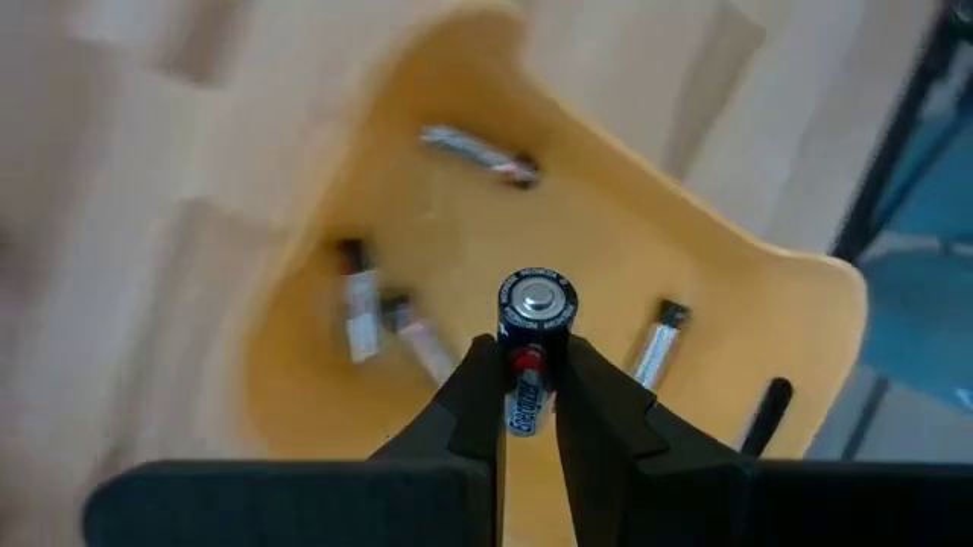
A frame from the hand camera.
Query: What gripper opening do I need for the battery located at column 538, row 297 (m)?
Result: 0.012
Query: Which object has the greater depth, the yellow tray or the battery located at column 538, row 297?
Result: yellow tray
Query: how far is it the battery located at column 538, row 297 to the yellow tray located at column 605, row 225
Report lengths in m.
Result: 0.159
